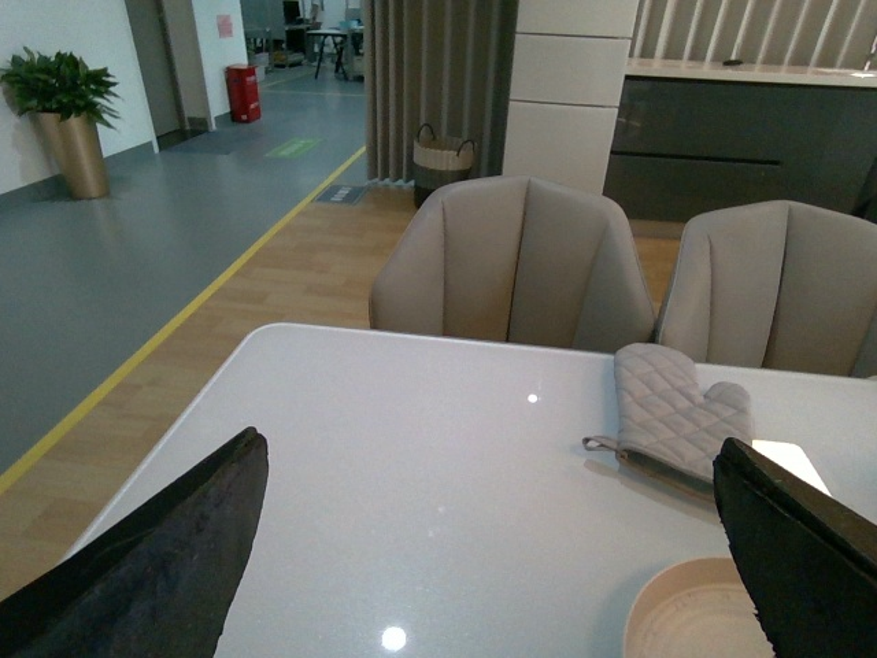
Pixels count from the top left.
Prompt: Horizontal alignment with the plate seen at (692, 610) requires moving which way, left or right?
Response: right

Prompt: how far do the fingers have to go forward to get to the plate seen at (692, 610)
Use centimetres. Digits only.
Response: 18.6

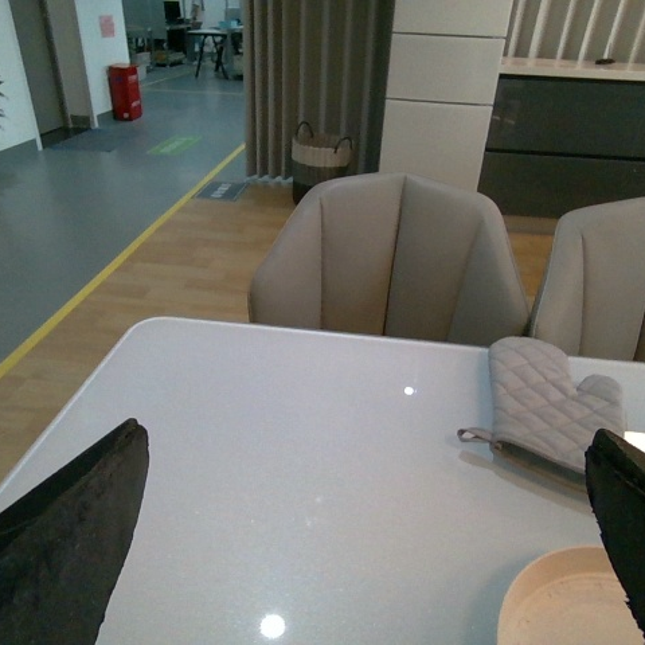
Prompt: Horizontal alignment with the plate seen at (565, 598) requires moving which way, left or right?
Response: right

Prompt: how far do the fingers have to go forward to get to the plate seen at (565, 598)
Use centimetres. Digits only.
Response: 18.6

